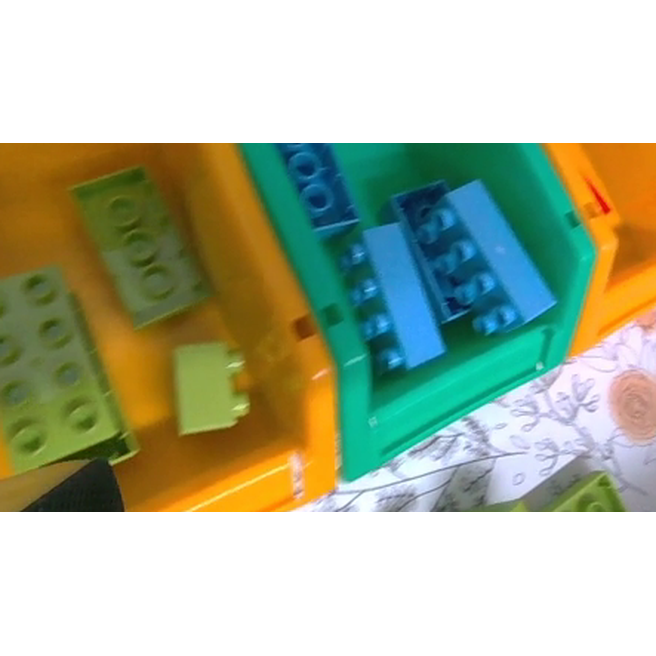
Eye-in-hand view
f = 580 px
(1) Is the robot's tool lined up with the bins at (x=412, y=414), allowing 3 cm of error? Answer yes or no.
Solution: no
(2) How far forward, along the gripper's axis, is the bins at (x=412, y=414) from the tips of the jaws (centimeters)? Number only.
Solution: 11.0
